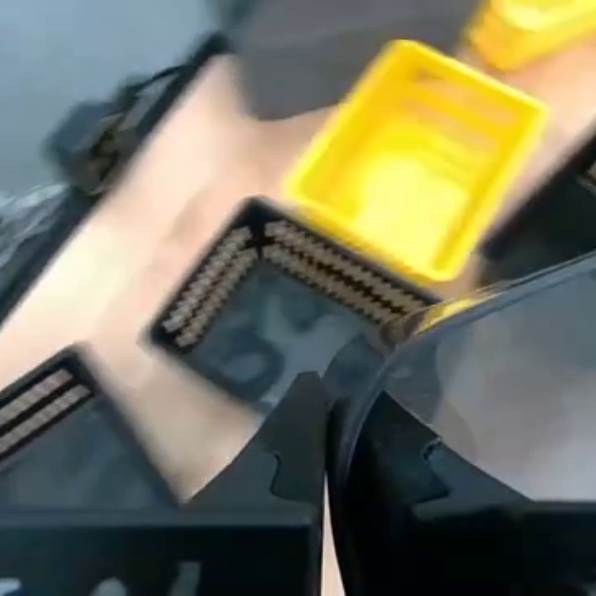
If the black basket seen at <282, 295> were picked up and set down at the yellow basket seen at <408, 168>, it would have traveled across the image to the right.
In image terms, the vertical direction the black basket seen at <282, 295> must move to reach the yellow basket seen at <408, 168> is up.
